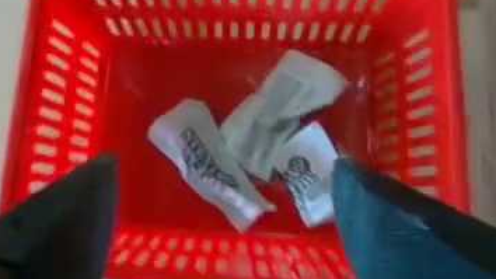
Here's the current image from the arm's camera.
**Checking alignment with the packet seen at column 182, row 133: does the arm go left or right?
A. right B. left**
B. left

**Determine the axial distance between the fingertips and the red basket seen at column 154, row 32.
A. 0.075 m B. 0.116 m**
B. 0.116 m

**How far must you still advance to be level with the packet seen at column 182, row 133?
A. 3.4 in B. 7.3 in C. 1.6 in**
A. 3.4 in

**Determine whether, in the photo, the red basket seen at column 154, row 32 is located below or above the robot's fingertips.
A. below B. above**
B. above

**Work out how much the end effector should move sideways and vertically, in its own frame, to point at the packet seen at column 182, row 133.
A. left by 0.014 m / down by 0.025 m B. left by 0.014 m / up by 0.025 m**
A. left by 0.014 m / down by 0.025 m

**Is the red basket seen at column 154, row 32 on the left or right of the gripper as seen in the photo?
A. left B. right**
A. left

